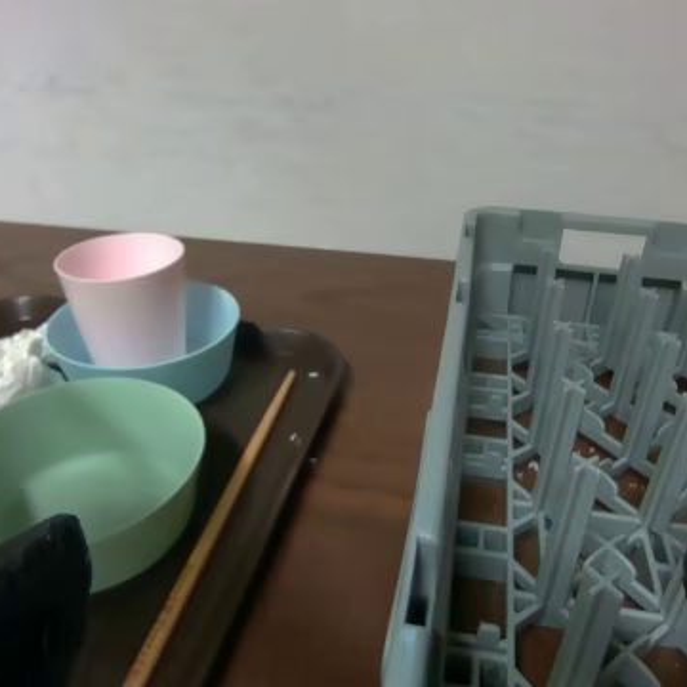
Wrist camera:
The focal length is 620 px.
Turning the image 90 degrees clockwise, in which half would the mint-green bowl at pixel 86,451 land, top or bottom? Top
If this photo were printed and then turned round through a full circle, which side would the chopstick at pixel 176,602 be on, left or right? Left
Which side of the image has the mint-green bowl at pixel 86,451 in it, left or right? Left
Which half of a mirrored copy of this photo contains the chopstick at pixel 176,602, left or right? Right
